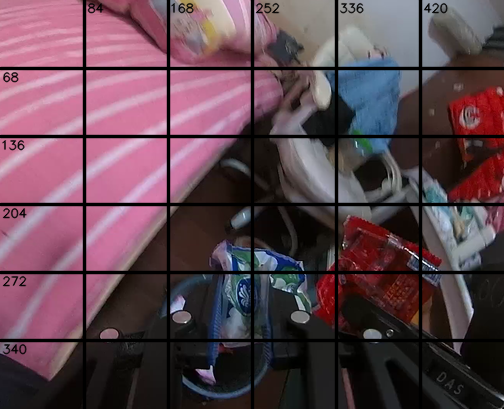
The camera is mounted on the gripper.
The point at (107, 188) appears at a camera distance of twenty-six centimetres.
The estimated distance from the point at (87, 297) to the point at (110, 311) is forty-two centimetres.
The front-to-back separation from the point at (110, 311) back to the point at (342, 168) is forty-two centimetres.
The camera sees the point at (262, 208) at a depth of one hundred six centimetres.
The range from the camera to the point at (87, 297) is twenty-two centimetres.
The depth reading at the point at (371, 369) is five centimetres.
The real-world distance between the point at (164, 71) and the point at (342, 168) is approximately seventy-eight centimetres.
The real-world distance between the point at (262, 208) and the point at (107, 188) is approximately eighty-four centimetres.
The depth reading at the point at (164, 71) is forty-five centimetres.
